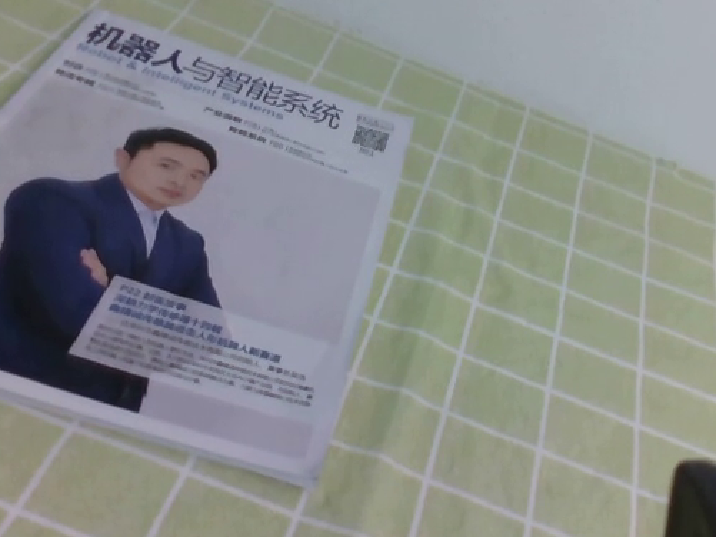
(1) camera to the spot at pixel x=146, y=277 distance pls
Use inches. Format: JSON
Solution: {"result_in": 16.1}
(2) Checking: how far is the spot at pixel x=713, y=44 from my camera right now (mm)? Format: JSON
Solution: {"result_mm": 552}
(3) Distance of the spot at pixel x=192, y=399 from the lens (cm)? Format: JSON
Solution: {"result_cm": 37.0}
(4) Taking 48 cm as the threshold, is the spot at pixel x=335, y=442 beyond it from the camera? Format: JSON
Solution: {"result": false}
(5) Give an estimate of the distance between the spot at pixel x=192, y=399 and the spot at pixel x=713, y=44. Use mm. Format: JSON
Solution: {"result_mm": 400}
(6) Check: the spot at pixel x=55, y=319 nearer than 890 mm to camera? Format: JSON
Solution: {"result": true}
